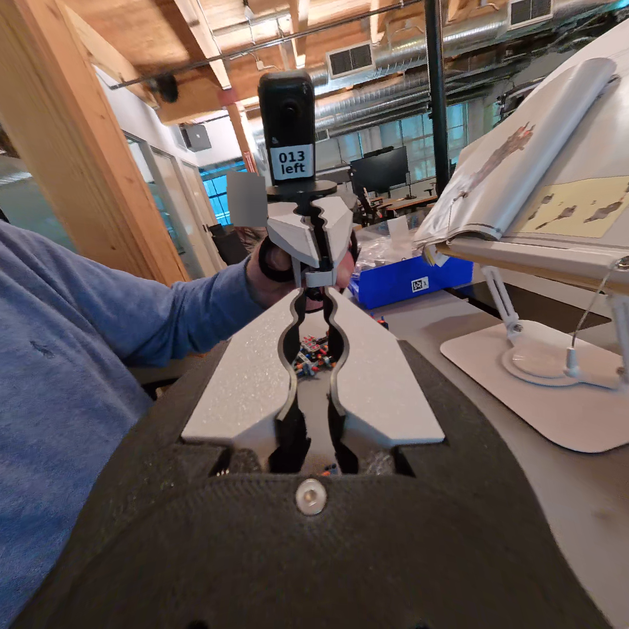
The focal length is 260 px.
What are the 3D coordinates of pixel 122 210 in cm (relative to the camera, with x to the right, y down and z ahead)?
(-48.6, -26.2, 66.6)

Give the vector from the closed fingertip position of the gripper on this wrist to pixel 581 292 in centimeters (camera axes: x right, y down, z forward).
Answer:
(49.3, -2.5, 33.5)

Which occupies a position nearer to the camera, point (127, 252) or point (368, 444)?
point (368, 444)

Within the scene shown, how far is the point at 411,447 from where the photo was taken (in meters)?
0.06

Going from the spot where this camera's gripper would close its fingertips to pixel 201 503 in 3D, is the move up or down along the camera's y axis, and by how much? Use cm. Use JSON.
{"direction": "down", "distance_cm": 4.9}

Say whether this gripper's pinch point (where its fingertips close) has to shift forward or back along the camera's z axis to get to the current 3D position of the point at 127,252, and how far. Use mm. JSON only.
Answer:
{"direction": "forward", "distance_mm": 551}

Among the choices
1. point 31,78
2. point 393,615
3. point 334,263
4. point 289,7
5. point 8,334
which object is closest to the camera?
point 393,615

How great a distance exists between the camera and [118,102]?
336.1cm

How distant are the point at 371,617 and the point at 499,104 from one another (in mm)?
2580

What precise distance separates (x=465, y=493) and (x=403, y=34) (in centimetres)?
586.0

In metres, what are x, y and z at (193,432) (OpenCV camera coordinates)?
(-0.029, 0.029, 0.064)

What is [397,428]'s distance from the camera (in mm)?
66

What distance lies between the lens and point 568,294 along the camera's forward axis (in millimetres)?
491

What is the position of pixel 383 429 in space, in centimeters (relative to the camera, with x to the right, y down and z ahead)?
(1.7, 2.8, 6.5)

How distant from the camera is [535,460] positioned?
25.2 cm

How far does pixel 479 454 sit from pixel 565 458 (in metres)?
0.29

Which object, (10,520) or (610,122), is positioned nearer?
(10,520)

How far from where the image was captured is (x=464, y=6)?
13.319ft

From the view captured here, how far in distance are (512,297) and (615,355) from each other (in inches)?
8.51

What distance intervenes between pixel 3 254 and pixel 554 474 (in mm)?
585

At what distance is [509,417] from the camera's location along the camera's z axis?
0.980 ft

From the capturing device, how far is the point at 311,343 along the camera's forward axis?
50.3cm

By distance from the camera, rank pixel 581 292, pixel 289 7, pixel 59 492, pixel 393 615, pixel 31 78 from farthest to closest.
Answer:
pixel 289 7 → pixel 31 78 → pixel 581 292 → pixel 59 492 → pixel 393 615

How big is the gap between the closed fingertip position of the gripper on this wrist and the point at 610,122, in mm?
340

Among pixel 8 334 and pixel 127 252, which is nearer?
pixel 8 334

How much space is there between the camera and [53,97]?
0.57 m

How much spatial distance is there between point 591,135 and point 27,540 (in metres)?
0.60
